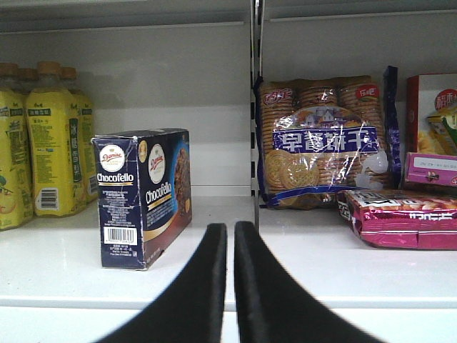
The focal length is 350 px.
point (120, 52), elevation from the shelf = 24.5 cm
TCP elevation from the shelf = 8.8 cm
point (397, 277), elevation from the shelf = 0.0 cm
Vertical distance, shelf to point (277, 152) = 7.9 cm
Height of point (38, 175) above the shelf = 6.4 cm
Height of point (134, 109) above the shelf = 15.1 cm
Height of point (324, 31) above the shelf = 25.5 cm
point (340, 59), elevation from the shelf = 21.1 cm
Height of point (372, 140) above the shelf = 9.2 cm
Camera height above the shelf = 13.3 cm
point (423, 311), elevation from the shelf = 0.0 cm
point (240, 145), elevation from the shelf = 8.4 cm
